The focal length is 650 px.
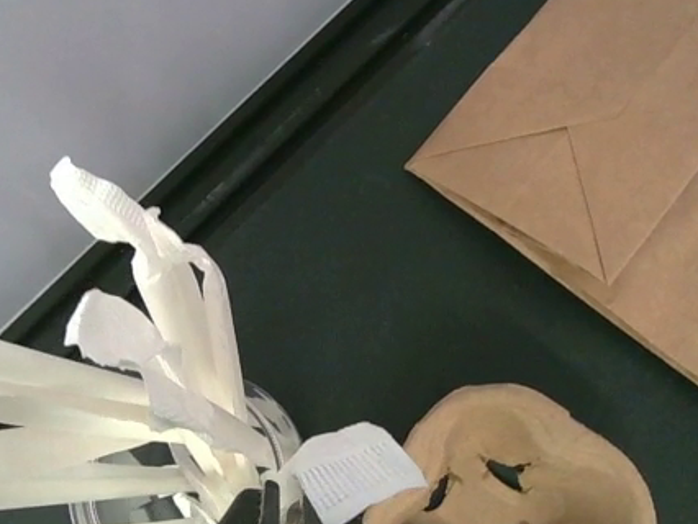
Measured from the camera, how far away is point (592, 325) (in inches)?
12.82

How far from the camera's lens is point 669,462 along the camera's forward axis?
0.307 m

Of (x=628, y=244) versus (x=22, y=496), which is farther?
(x=628, y=244)

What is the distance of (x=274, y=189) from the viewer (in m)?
0.345

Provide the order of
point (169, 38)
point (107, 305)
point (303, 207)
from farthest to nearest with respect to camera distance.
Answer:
point (303, 207), point (169, 38), point (107, 305)

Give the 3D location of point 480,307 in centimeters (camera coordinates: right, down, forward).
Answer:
(6.5, 2.3, 32.6)

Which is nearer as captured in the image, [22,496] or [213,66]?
[22,496]

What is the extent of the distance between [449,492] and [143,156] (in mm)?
235

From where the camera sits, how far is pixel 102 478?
0.130 meters

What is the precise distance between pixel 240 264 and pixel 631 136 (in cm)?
20.1

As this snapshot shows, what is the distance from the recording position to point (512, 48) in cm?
36.3

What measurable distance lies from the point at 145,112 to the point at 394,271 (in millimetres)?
152

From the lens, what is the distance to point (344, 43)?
38.2 centimetres

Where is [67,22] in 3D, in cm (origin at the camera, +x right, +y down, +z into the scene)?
(-11.1, -9.5, 24.9)

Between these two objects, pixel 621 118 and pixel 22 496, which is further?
pixel 621 118

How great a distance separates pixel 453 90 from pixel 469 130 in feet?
0.107

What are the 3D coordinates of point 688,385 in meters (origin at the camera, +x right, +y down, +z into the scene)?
(0.162, 0.059, 0.318)

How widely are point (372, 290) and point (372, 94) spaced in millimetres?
113

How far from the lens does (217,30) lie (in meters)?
0.330

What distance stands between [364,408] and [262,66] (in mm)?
209

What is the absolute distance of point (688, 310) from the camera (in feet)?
1.042

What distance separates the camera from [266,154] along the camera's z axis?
35.9cm

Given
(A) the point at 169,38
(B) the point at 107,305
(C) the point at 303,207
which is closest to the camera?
(B) the point at 107,305
